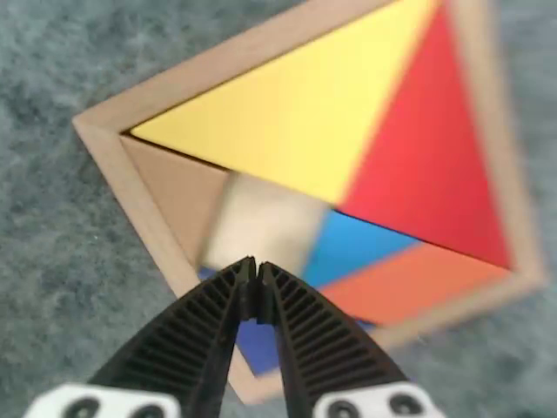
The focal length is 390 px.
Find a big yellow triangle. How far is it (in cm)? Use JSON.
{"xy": [292, 122], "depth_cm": 12.4}
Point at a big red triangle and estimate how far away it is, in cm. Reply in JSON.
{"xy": [420, 186], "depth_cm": 13.2}
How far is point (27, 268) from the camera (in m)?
0.14
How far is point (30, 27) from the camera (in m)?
0.12
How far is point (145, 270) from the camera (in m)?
0.14
